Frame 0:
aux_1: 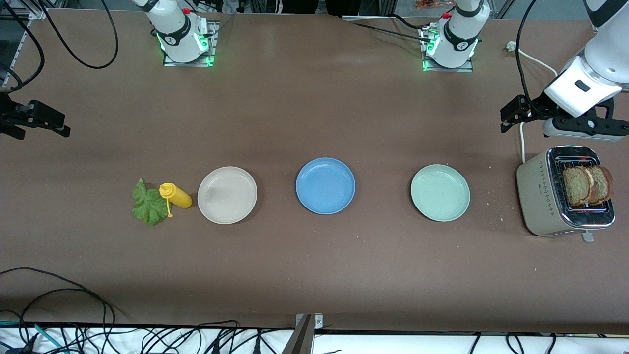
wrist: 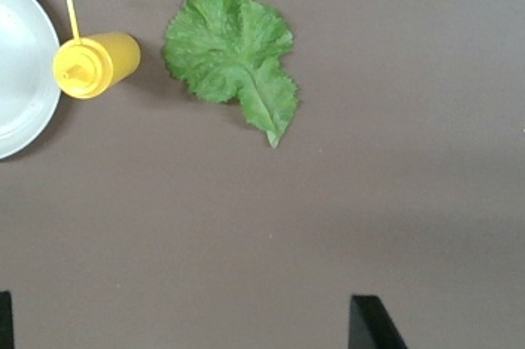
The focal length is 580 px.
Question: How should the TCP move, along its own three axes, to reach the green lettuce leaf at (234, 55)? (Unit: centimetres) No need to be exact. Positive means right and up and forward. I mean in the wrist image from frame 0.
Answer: [+2, +6, +41]

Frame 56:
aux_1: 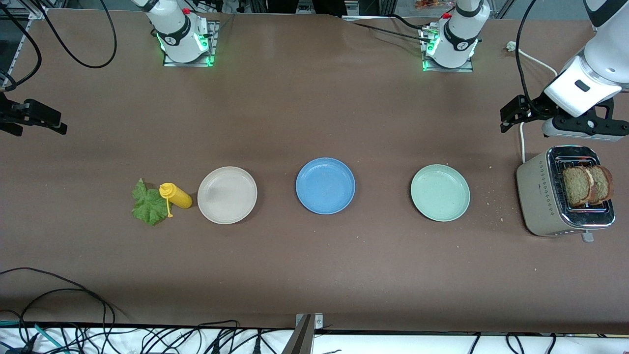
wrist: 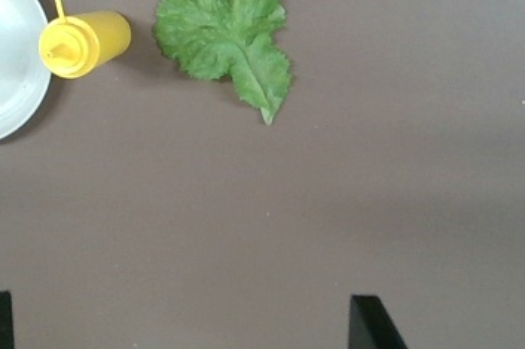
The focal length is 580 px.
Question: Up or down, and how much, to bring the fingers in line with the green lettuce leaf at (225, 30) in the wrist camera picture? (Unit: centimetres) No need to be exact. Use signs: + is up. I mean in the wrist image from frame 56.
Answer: +8

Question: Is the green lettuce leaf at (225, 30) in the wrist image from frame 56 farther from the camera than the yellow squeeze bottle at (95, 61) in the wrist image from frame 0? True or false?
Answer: True.

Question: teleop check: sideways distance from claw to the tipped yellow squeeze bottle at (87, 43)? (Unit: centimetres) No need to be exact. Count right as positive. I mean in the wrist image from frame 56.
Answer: -9

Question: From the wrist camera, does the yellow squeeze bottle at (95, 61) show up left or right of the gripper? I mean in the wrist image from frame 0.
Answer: left

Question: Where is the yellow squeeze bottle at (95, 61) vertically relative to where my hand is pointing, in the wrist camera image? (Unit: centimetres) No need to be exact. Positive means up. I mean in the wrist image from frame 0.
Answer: +6

